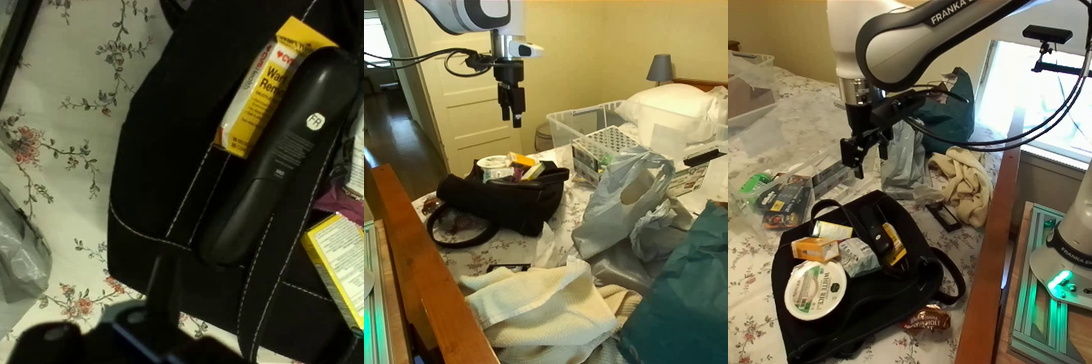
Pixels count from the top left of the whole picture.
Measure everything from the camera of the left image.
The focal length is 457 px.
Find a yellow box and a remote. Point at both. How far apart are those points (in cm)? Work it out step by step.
Yellow box: pixel (257, 93), depth ≈ 34.1 cm
Remote: pixel (281, 150), depth ≈ 33.8 cm
Offset in the image plane ≈ 4.7 cm
Depth offset = 34.1 − 33.8 = 0.3 cm
Distance = √(offset in the image plane² + depth offset²) = √(4.7² + 0.3²) = 4.7 cm
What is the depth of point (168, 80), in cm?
31.9
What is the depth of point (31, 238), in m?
0.47
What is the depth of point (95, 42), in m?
0.43
